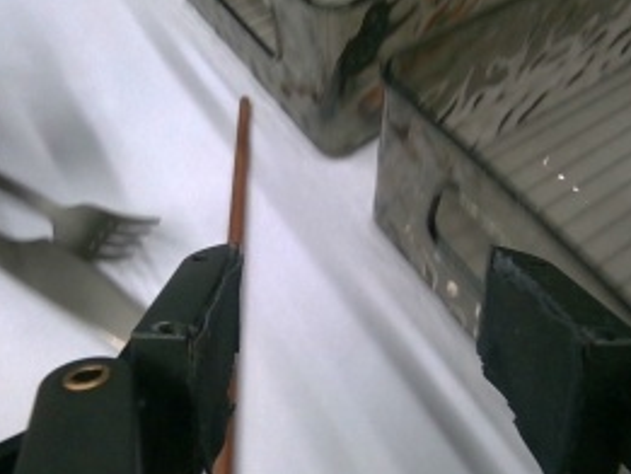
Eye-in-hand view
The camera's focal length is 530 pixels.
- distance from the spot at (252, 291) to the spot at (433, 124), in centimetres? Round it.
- Roughly 10 cm.
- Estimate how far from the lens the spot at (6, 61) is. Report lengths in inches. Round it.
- The spot at (6, 61) sits about 11 in away.
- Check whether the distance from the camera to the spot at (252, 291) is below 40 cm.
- yes
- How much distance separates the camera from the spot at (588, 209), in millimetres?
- Its depth is about 213 mm.
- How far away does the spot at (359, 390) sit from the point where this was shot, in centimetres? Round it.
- Its depth is about 18 cm.
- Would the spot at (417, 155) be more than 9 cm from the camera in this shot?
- yes
